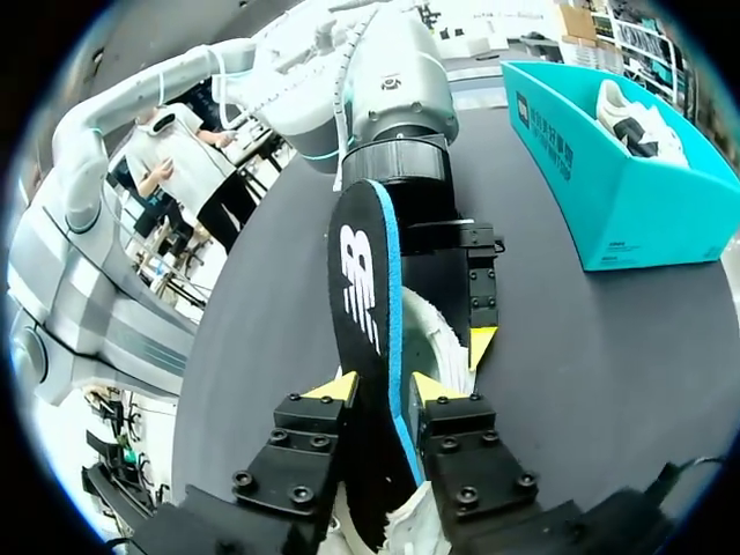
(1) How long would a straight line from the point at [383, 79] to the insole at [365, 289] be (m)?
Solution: 0.177 metres.
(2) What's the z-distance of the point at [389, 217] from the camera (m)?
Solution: 0.091 metres.
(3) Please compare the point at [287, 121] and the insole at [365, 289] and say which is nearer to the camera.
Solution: The insole at [365, 289].
